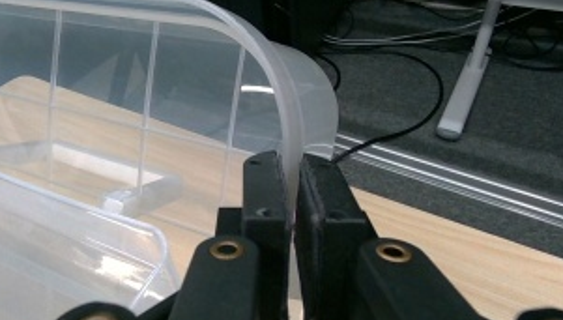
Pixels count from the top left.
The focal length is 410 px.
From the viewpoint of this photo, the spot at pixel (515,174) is 4.0 feet away.
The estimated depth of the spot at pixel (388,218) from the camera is 1.1 feet.
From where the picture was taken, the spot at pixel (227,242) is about 0.2 feet away.
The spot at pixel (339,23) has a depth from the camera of 6.0 feet.
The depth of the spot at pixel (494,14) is 4.4 feet.
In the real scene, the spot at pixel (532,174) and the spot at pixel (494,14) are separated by 1.7 feet, point to point.
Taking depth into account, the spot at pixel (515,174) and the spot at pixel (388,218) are 3.4 feet apart.
